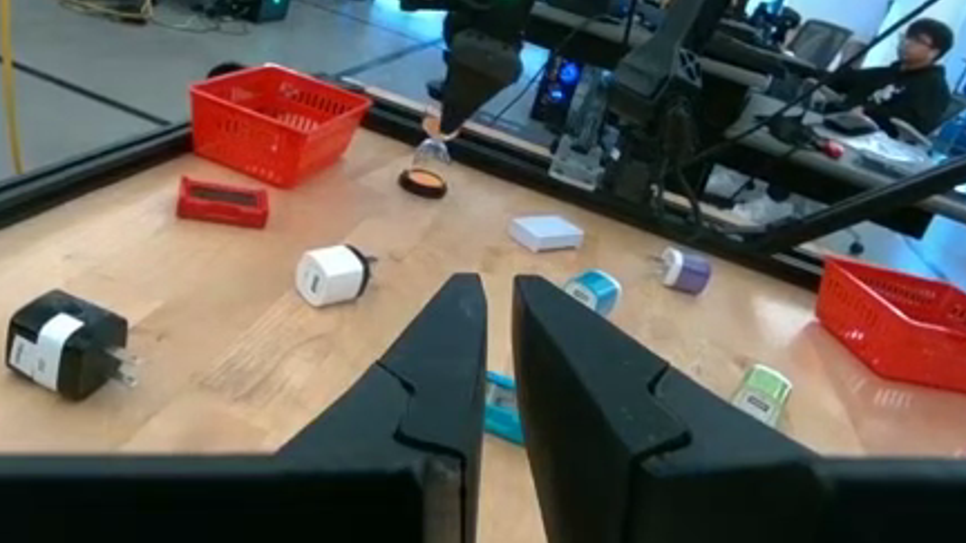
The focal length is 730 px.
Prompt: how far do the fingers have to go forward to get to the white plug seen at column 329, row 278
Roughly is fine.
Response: 29 cm.

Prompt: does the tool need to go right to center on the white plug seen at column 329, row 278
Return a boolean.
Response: False

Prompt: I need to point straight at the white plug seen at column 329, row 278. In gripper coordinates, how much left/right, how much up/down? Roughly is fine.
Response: Left 7 cm; down 15 cm.

